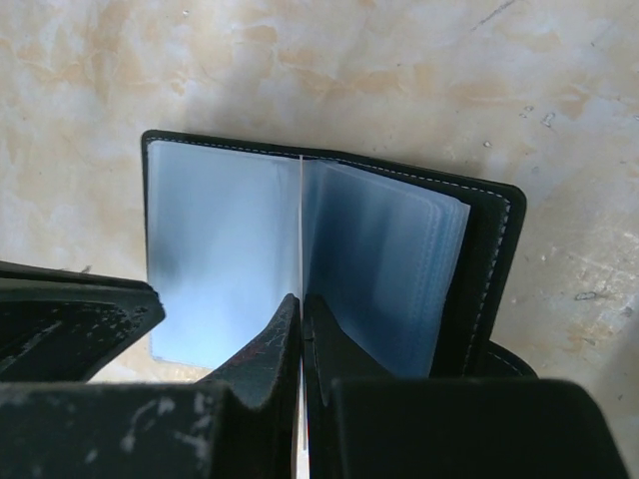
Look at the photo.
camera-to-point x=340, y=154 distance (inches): 6.4
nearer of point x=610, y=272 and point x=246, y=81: point x=610, y=272
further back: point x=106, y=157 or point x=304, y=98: point x=106, y=157
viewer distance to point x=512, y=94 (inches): 5.4
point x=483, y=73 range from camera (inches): 5.5
